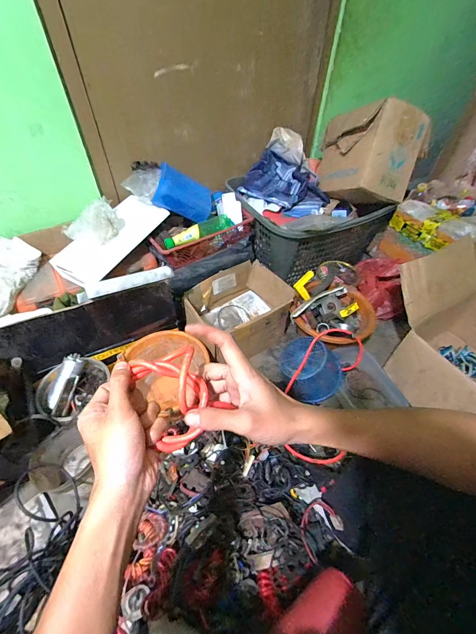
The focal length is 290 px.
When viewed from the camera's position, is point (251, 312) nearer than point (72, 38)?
No

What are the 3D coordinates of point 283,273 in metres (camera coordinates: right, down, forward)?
(0.160, -0.152, 1.037)

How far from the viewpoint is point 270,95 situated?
990 mm

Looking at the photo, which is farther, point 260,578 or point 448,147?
point 448,147

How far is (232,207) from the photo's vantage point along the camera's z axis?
1.00 meters

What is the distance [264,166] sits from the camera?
111.6cm

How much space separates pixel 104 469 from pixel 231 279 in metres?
0.79

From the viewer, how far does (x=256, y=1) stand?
0.78 m

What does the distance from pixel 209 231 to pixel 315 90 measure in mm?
681

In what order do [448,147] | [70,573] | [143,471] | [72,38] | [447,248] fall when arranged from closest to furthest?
[70,573], [143,471], [72,38], [447,248], [448,147]

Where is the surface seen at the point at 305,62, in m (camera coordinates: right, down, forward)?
(0.226, -0.859, 0.992)

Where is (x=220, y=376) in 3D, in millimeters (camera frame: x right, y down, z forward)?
(-20, 67, 333)

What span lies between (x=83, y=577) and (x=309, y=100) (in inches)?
54.68

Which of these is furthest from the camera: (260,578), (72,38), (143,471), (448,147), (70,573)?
(448,147)

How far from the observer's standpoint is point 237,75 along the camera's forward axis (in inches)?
34.98

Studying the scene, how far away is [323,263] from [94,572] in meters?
1.02

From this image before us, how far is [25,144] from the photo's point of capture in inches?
29.40

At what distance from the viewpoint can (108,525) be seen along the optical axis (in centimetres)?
24.2

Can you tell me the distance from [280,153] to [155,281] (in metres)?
0.71

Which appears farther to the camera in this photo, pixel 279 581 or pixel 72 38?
pixel 72 38

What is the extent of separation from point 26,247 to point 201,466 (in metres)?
0.76

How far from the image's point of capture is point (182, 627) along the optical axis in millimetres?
529

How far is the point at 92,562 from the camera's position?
0.752 ft
